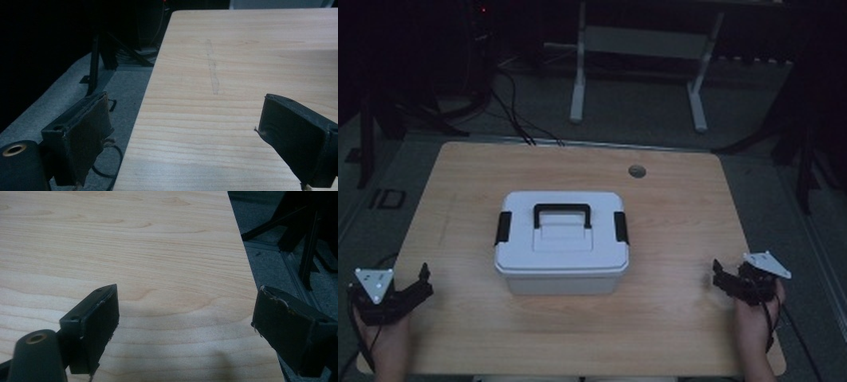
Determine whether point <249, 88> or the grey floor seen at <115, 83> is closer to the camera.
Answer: point <249, 88>
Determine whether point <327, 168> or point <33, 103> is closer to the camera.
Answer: point <327, 168>
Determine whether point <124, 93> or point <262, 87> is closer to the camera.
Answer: point <262, 87>
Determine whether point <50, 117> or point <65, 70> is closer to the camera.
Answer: point <50, 117>
